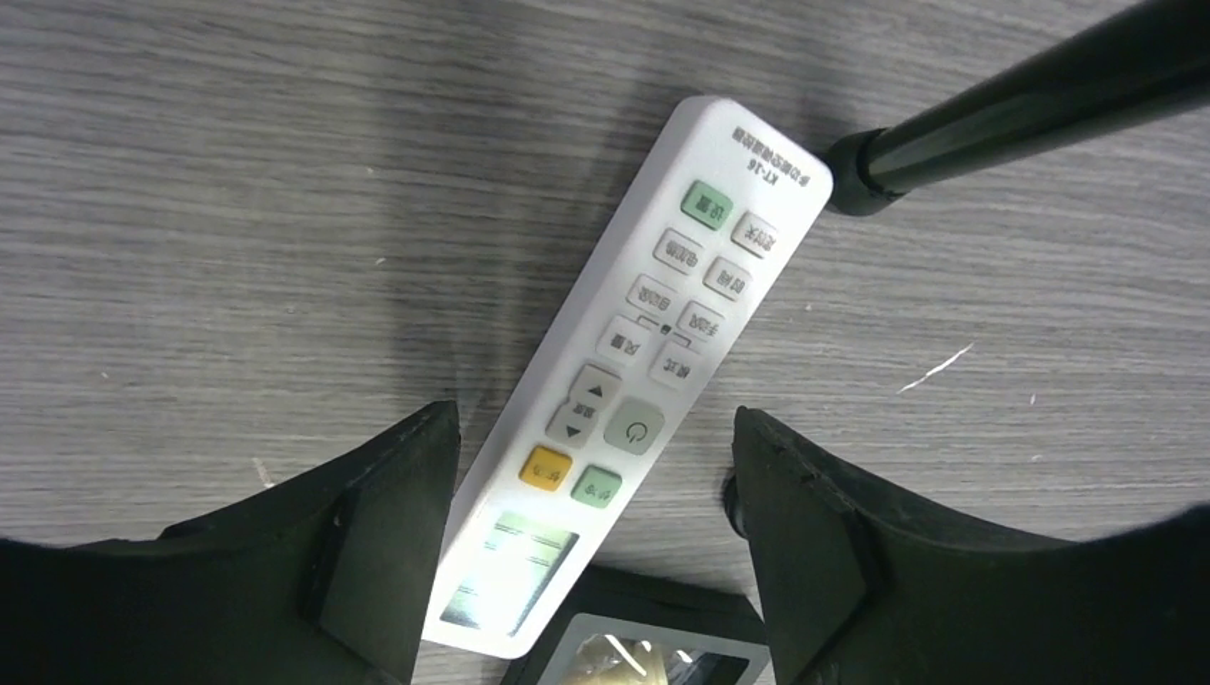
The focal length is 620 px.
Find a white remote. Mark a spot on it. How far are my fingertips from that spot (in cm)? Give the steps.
Where the fingertips would meet: pixel (591, 420), depth ~ 14.9 cm
White remote: pixel (728, 191), depth ~ 12.7 cm
Forward = object depth - fingertip depth = 12.7 - 14.9 = -2.2 cm
Right of the fingertips ~ 2.9 cm
Down from the fingertips ~ -5.0 cm
Distance = sqrt(forward**2 + right**2 + down**2) = sqrt((-2.2)**2 + 2.9**2 + (-5.0)**2) = 6.2 cm
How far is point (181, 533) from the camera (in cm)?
7.4
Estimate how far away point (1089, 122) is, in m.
0.07
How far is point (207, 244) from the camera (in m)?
0.13
